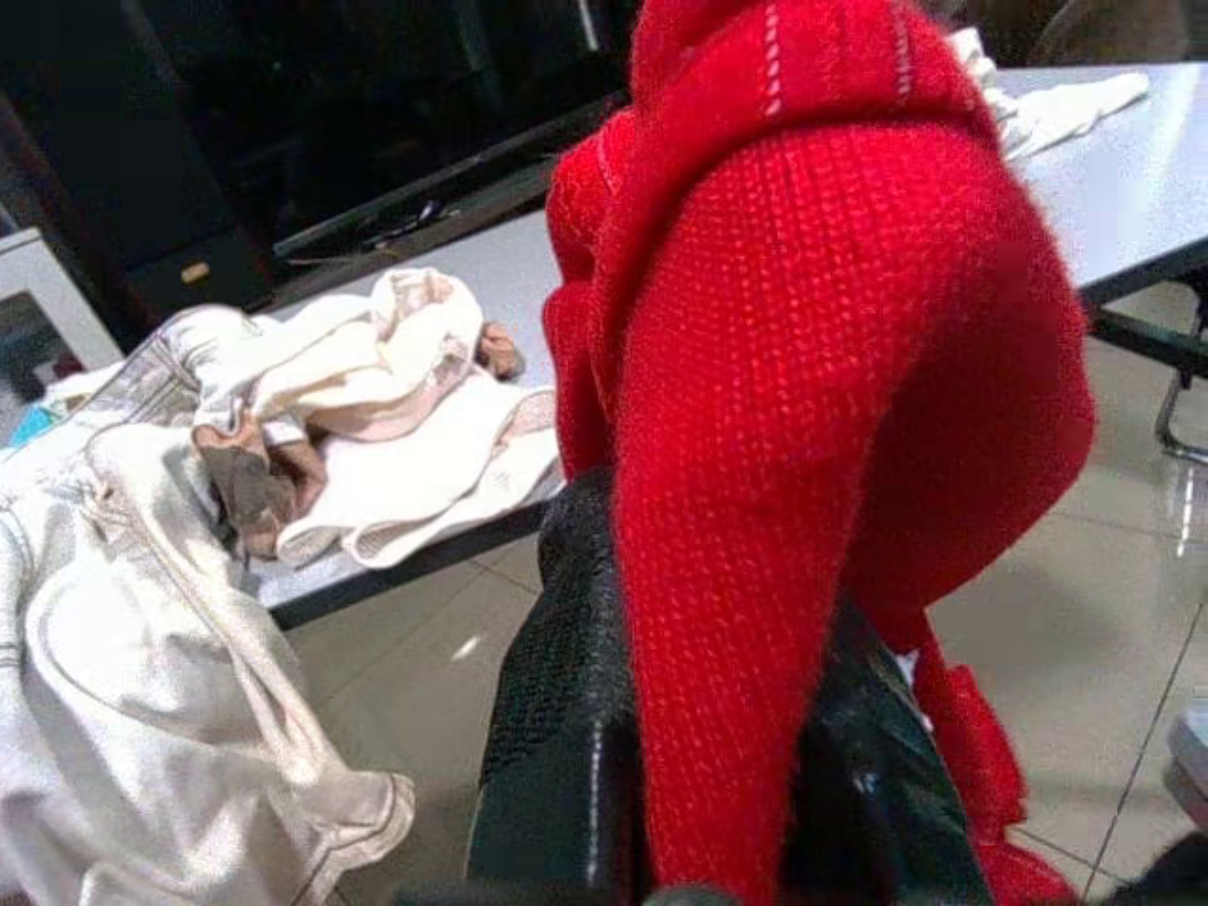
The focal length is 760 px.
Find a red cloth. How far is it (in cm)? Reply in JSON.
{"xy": [816, 325], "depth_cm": 5.1}
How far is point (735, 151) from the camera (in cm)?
5.3
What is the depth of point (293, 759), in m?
0.329
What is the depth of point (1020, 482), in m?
0.073
